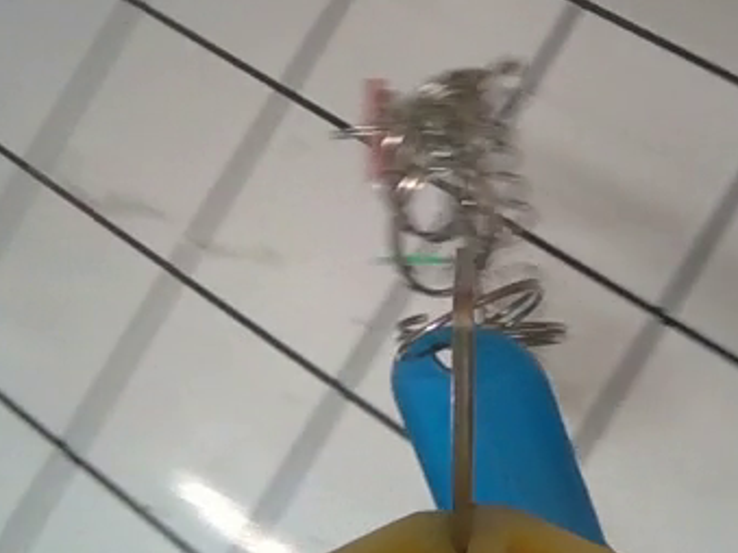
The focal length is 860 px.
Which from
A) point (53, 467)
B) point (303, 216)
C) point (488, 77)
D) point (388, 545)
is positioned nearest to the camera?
point (388, 545)

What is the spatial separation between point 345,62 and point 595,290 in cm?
15.6

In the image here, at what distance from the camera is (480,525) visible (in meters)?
0.084

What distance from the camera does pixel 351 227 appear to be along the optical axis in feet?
1.278

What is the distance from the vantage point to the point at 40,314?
43.6 cm

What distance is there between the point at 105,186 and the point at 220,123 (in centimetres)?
6.7

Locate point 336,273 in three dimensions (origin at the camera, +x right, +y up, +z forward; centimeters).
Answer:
(-1.4, 0.2, 39.0)

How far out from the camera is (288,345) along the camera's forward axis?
394 mm

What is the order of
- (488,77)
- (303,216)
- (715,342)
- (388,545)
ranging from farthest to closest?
(303,216) > (488,77) > (715,342) > (388,545)

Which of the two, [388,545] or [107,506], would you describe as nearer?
[388,545]

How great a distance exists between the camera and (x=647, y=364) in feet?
1.128

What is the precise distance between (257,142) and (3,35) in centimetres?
16.1

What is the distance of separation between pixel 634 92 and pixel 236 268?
0.642 ft

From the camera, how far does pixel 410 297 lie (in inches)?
14.90

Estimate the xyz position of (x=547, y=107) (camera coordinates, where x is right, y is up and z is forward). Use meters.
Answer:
(0.078, 0.073, 0.366)

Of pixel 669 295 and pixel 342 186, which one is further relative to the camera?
pixel 342 186

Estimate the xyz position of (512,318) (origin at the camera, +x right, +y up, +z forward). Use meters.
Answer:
(0.061, -0.018, 0.360)

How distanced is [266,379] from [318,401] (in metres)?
0.027

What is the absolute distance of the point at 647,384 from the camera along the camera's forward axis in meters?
0.343

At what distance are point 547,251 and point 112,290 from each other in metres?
0.209

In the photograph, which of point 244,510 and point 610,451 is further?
point 244,510

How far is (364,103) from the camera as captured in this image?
393 millimetres

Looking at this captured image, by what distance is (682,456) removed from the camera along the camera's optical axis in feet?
1.105
